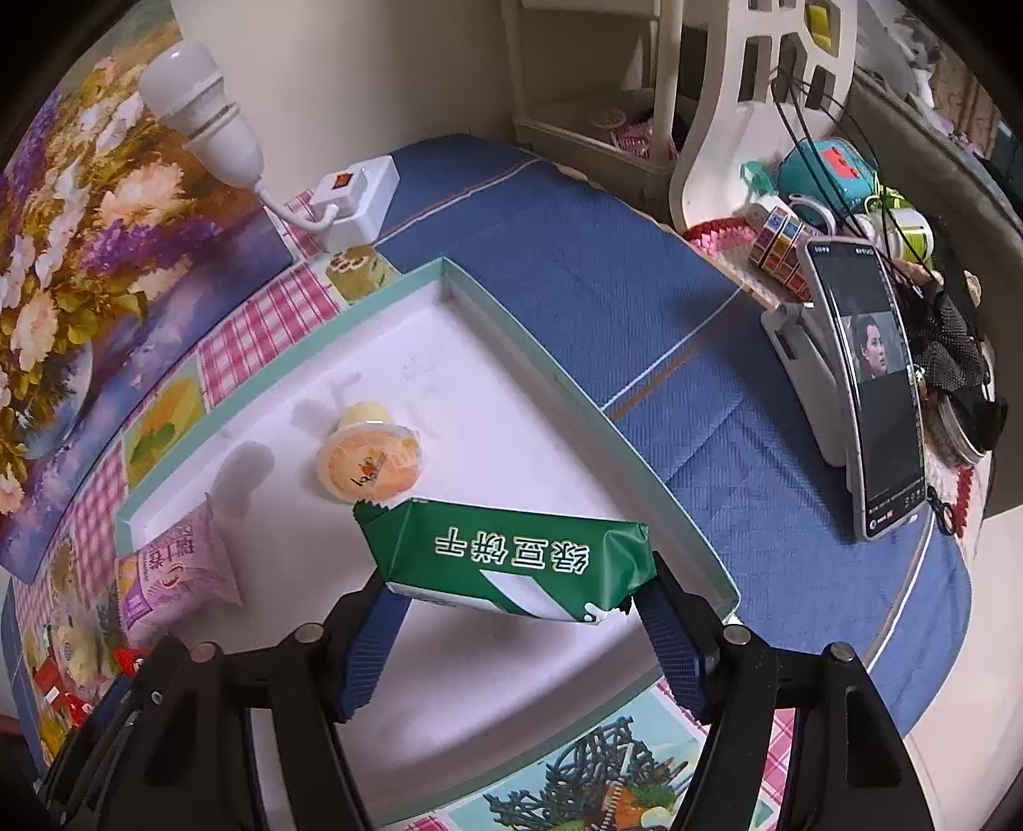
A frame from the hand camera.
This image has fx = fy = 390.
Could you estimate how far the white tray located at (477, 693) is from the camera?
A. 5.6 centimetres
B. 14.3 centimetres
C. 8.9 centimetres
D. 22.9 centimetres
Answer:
B.
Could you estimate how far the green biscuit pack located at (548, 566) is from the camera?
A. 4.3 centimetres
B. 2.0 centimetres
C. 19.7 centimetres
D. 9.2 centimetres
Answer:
D.
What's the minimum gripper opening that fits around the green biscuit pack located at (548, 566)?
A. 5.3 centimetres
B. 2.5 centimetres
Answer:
B.
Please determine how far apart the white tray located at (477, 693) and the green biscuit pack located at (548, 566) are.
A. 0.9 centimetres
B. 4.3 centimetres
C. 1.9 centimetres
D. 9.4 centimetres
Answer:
D.
